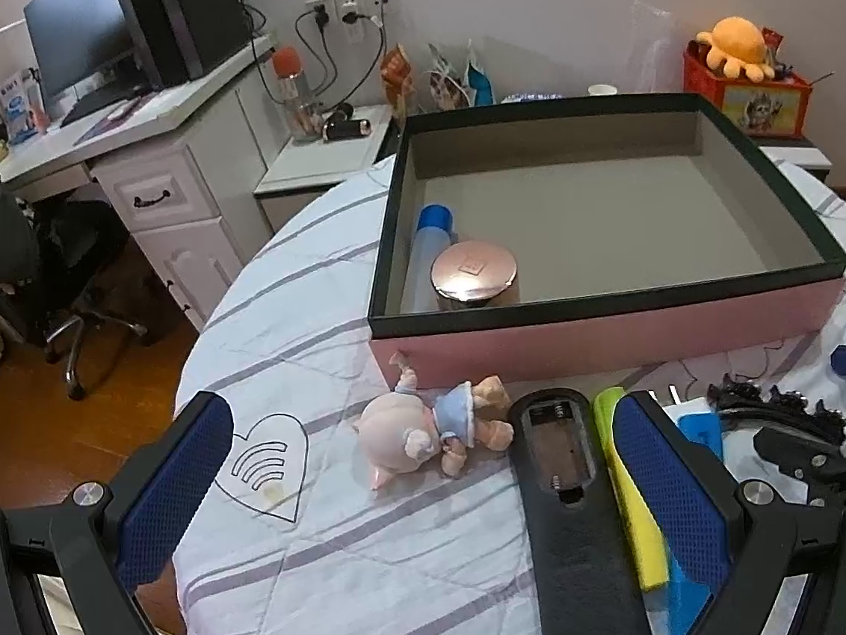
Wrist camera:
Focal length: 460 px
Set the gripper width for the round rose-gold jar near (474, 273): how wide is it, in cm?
4.4 centimeters
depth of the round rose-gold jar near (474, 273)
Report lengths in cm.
23.8 centimeters
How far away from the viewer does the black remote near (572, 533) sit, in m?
0.167 meters
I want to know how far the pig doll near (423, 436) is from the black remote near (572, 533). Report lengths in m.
0.081 meters
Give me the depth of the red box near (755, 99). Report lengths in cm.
86.4 centimeters
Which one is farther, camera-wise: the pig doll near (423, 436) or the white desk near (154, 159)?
The white desk
